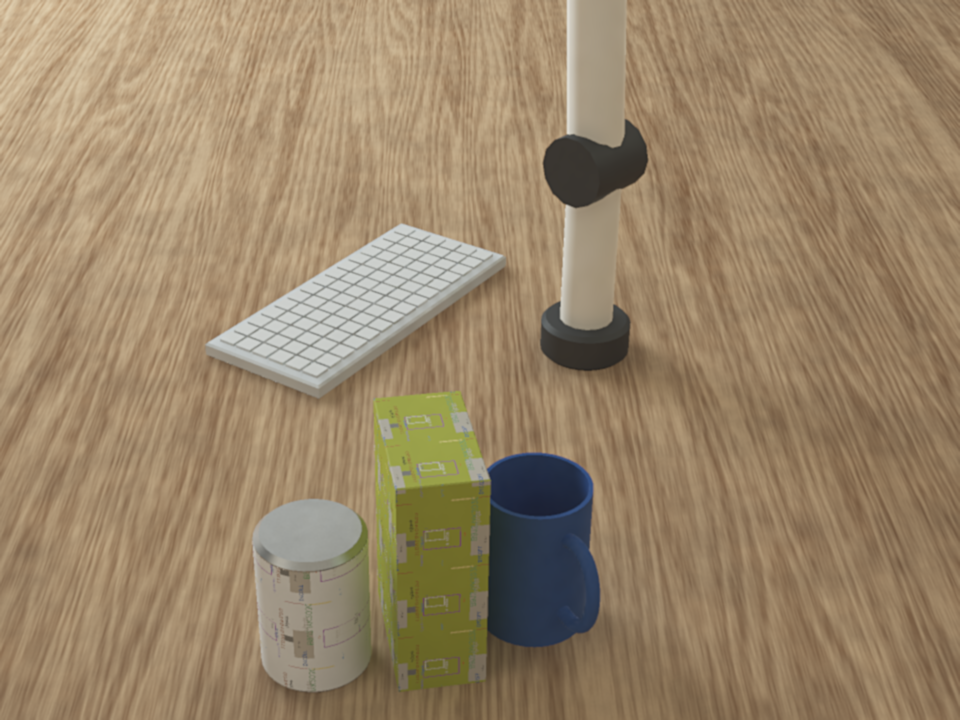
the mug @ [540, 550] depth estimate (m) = 0.99
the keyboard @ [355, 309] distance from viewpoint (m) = 1.40
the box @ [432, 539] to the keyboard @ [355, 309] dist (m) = 0.50
